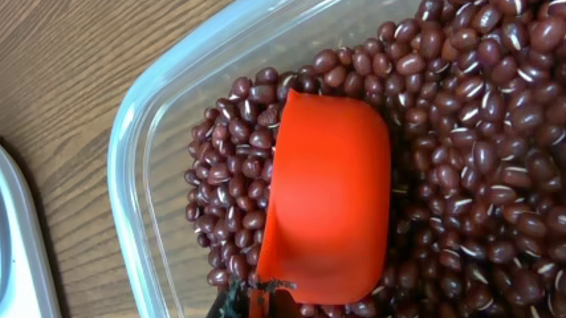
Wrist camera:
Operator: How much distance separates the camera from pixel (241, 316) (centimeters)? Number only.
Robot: 7.8
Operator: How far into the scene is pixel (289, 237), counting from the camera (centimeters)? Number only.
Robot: 11.2
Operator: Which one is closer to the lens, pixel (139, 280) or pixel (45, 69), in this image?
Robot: pixel (139, 280)
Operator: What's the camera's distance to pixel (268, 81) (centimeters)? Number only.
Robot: 13.6
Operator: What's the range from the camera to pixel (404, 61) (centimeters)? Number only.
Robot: 12.0
